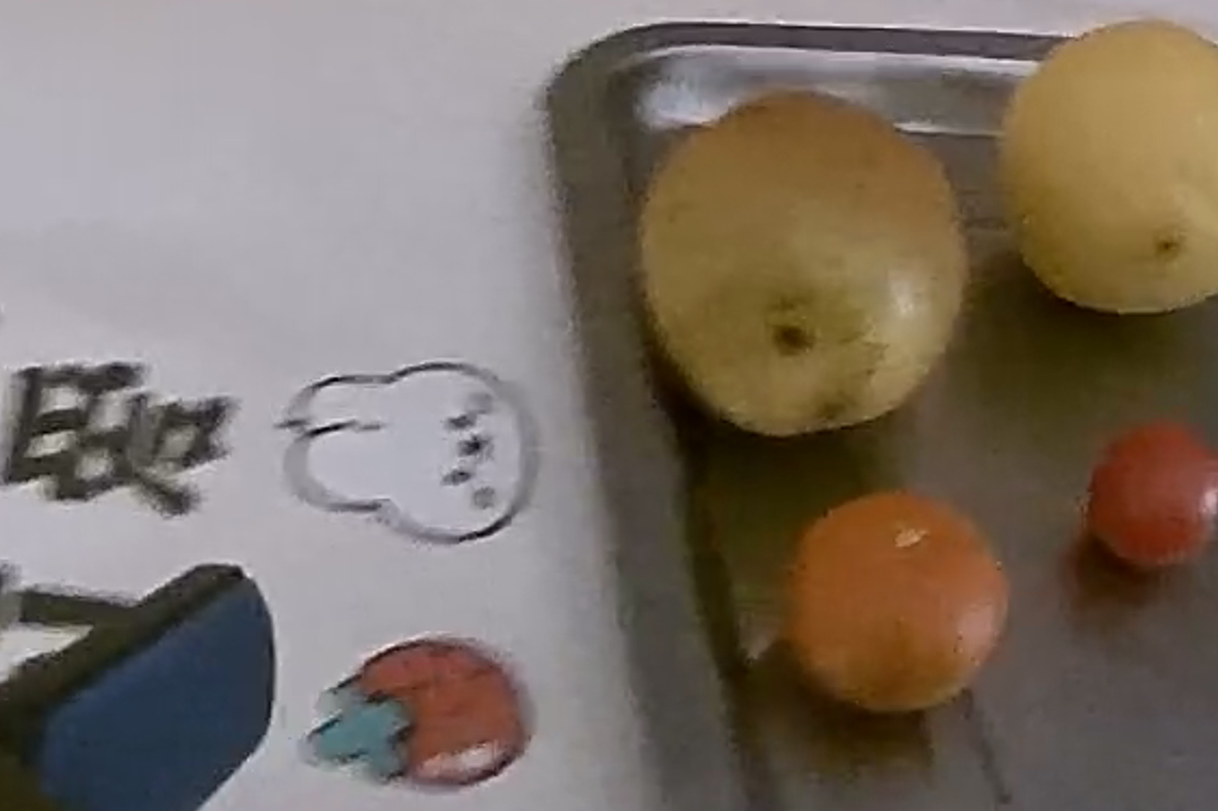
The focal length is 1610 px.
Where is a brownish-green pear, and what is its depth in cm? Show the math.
Position in the image: (798, 261)
Edges: (768, 93), (835, 429)
Span in pixels = √((835 − 768)² + (429 − 93)²) = 343 px
True span ≈ 5.7 cm
Depth = focal length × true span ÷ span in pixels = 1610 × 5.7 ÷ 343 = 26.8 cm
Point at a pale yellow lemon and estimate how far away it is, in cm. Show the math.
Position in the image: (1138, 168)
Edges: (1125, 22), (1152, 315)
Span in pixels = √((1152 − 1125)² + (315 − 22)²) = 294 px
True span ≈ 5.7 cm
Depth = focal length × true span ÷ span in pixels = 1610 × 5.7 ÷ 294 = 31.2 cm
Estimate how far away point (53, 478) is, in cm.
23.2
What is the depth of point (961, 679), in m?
0.223
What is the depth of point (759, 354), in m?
0.250
